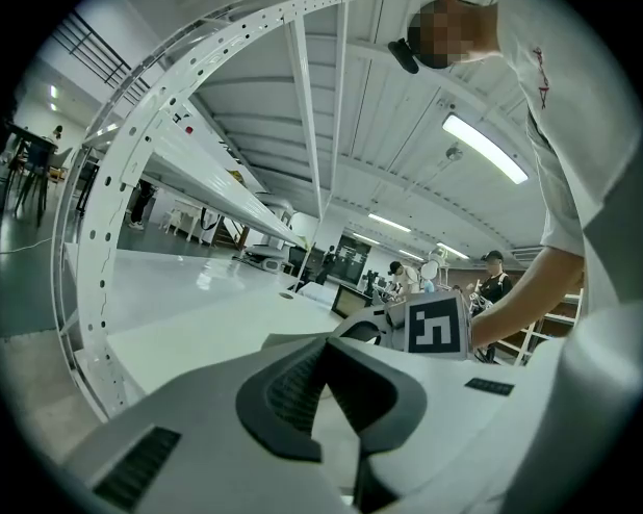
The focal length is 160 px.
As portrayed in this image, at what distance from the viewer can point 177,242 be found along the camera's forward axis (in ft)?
7.336

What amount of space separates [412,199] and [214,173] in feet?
11.735

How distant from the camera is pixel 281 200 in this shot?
1102 millimetres

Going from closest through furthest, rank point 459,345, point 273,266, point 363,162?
1. point 459,345
2. point 273,266
3. point 363,162

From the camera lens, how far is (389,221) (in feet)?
11.917

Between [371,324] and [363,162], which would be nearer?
[371,324]

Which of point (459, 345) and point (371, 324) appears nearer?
point (459, 345)

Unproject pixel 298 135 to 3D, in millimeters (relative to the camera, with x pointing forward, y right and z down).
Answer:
(622, -109, -565)

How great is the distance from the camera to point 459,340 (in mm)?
100

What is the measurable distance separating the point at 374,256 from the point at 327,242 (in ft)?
4.605

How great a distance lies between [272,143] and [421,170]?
8.143 ft

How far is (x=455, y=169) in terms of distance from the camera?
5.685 feet

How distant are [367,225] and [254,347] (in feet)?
14.369

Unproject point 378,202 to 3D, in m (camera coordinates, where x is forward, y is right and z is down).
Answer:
(3.679, 1.414, -1.369)

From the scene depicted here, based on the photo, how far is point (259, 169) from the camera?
1077 millimetres

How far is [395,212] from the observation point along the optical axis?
376.5 cm

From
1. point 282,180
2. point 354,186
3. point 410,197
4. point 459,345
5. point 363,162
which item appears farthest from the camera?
point 354,186

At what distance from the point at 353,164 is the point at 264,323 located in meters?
2.945

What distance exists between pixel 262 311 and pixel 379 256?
438.9 cm

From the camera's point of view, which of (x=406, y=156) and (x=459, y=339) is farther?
(x=406, y=156)

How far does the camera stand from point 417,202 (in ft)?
9.656

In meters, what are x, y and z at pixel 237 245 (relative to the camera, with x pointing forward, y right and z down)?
(4.169, -2.385, -0.342)

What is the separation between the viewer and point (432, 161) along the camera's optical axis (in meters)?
1.852
